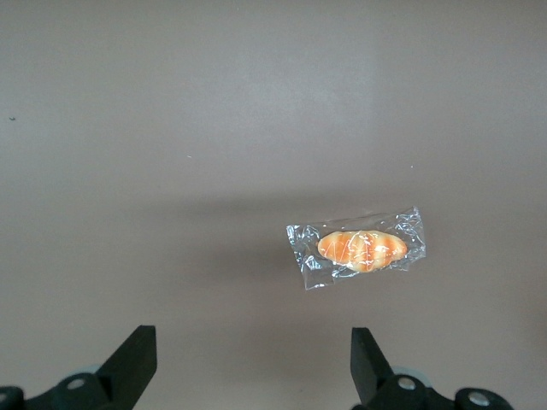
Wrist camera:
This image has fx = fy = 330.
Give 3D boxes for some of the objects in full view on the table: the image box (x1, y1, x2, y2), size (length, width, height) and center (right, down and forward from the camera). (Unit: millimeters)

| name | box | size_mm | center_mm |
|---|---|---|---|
| plastic wrapped bread | [286, 207, 426, 289] | [201, 98, 35] | [129, 68, 493] |

